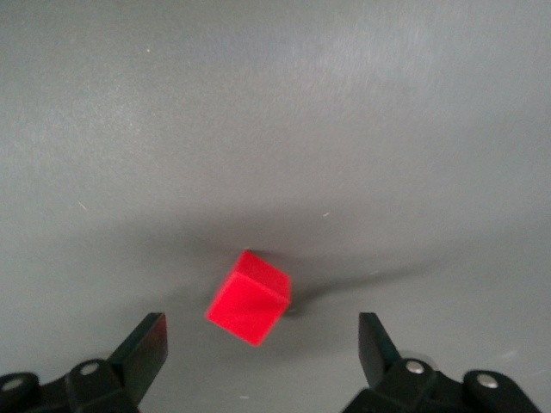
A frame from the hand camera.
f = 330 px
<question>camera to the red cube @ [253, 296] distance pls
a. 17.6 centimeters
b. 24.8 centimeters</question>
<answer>a.</answer>
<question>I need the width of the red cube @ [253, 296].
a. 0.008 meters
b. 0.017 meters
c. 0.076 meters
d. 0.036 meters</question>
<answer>d.</answer>
